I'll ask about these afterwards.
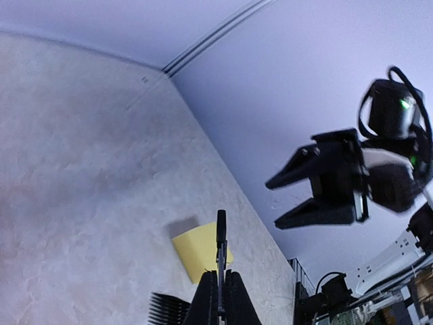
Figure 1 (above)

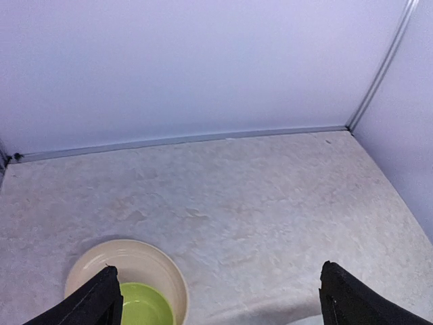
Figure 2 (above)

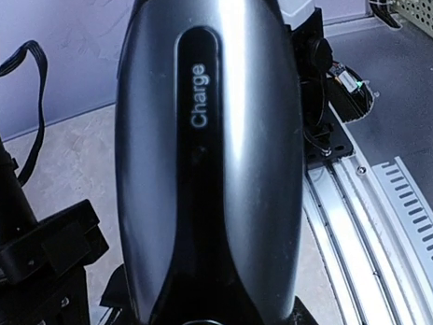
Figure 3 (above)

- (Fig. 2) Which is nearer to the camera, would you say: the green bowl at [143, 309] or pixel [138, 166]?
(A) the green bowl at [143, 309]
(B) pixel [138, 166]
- A
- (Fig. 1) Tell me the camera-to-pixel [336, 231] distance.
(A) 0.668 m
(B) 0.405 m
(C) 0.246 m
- A
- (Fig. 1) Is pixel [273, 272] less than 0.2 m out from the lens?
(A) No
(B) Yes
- A
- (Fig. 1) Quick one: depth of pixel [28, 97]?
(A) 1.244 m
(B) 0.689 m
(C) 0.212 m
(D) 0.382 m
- C
